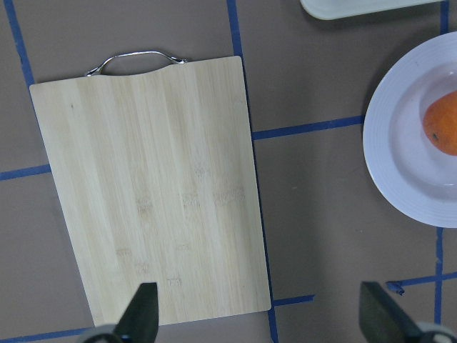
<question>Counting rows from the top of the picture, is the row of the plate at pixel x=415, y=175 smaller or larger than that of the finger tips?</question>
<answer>smaller</answer>
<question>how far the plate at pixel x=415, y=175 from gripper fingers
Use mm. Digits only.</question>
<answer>337</answer>
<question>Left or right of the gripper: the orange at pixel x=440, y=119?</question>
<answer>right</answer>
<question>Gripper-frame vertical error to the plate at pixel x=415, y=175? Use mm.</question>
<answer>up by 27</answer>
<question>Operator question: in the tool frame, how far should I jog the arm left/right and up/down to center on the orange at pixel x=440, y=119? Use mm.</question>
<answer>right by 221, up by 94</answer>
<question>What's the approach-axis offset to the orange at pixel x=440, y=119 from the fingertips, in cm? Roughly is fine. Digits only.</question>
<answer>22</answer>
